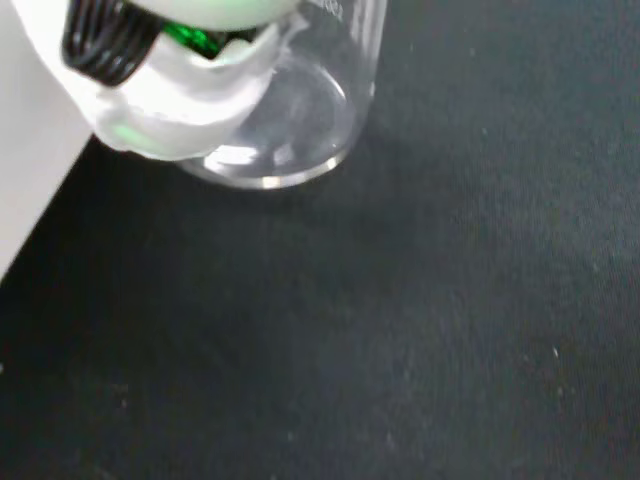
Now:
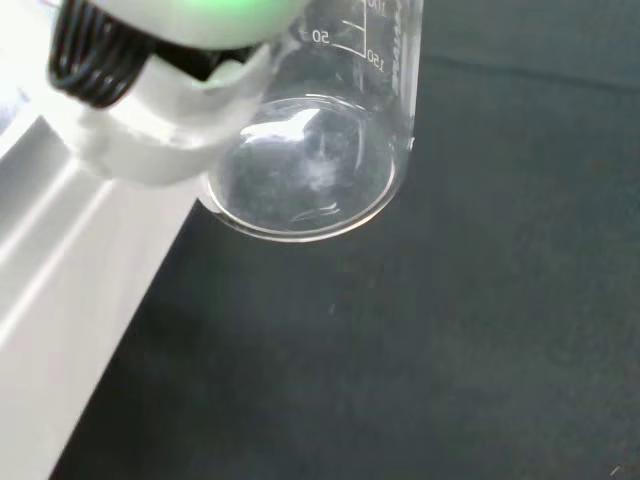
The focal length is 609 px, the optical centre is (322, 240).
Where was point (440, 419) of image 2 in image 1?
[465, 216]
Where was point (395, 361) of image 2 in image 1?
[416, 159]
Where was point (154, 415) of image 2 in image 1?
[146, 200]
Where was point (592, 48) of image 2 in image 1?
out of view
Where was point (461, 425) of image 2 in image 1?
[488, 222]
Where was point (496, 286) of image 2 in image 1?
[531, 89]
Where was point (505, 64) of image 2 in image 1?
out of view
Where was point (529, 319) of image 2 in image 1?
[567, 123]
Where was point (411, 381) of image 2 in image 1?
[434, 179]
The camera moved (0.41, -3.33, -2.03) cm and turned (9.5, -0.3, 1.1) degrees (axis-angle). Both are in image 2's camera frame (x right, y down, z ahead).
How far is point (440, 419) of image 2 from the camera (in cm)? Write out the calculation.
Match in image 1: (465, 216)
Lens distortion: small
Corrected for the turn = (465, 216) rotated by (-9.5, 0.3, -1.1) degrees = (470, 315)
Shift in y = 315 - 419 = -104 px
Pixels from centre = 315 - 240 = 75 px
Depth = (focal length * move down - pixels from centre * move ahead) / shift = (609 * (-3.33) - 75 * (-2.03)) / (-104) = (-2027.97 - (-152.25)) / (-104) = -1875.72 / (-104) = 18.0 cm
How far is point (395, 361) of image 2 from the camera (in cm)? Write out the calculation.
Match in image 1: (416, 159)
Lens distortion: small
Corrected for the turn = (416, 159) rotated by (-9.5, 0.3, -1.1) degrees = (418, 259)
Shift in y = 259 - 361 = -102 px
Pixels from centre = 259 - 240 = 19 px
Depth = (focal length * move down - pixels from centre * move ahead) / shift = (609 * (-3.33) - 19 * (-2.03)) / (-102) = (-2027.97 - (-38.57)) / (-102) = -1989.4 / (-102) = 19.5 cm
